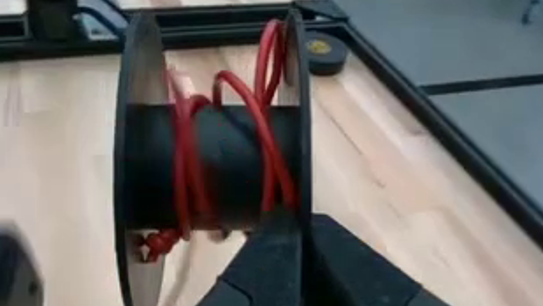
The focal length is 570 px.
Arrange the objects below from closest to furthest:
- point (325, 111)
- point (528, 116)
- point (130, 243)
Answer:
point (130, 243) < point (325, 111) < point (528, 116)

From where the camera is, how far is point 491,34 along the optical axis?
274.9cm

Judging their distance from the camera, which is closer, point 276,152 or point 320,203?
point 276,152

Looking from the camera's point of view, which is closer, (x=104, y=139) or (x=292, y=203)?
(x=292, y=203)

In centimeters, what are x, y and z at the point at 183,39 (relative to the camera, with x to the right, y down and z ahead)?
(-10.6, -13.6, 67.8)

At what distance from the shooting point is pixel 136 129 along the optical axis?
11.8cm

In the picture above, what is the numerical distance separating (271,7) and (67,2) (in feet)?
0.901

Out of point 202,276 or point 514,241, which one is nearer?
point 202,276

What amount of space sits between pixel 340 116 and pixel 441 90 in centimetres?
175.9

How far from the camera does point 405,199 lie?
0.535m

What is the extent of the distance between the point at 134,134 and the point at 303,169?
0.118 ft

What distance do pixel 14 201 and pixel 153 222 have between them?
0.380m

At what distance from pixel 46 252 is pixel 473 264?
34.4 centimetres

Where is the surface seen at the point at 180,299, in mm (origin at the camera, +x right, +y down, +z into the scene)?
(-66, 106, 411)

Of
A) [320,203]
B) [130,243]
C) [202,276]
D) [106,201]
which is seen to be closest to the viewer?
[130,243]

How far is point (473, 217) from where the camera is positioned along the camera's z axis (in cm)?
53.3

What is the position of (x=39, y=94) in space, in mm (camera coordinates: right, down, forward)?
(-237, -60, 569)

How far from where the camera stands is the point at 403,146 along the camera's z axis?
59.9 centimetres

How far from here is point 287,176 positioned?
0.115 meters

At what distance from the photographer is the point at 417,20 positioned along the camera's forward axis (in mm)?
2741

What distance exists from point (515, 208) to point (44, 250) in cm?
41.3

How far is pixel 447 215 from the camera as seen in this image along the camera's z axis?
530 millimetres

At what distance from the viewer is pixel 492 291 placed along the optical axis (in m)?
0.467
